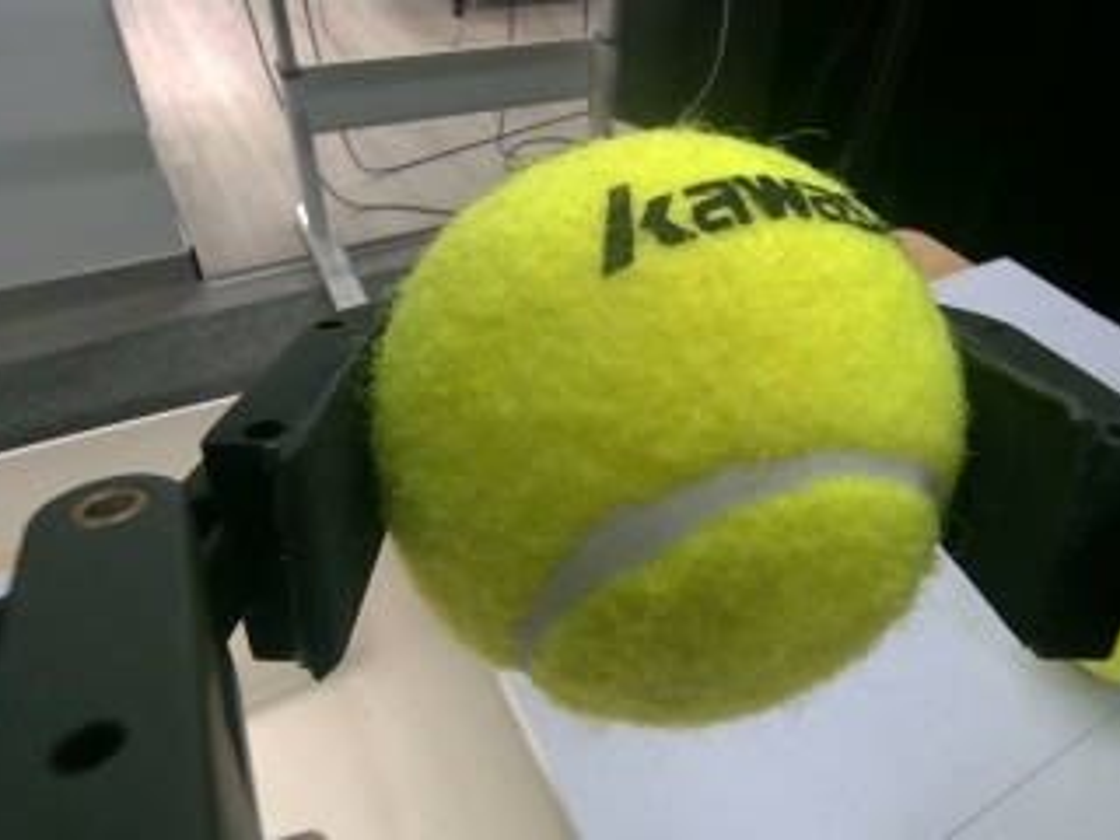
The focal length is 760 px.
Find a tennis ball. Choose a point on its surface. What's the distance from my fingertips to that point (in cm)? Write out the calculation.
Where the fingertips would meet: at (635, 387), depth ≈ 10.8 cm
Tennis ball: at (666, 383), depth ≈ 7.2 cm
Forward = object depth - fingertip depth = 7.2 - 10.8 = -3.6 cm
Right of the fingertips ≈ 0.1 cm
Down from the fingertips ≈ 0.1 cm
Straight-line distance = √(forward² + right² + down²) = √((-3.6)² + 0.1² + 0.1²) = 3.6 cm
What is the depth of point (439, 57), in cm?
166.0
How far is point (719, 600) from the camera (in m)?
0.07
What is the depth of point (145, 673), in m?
0.06
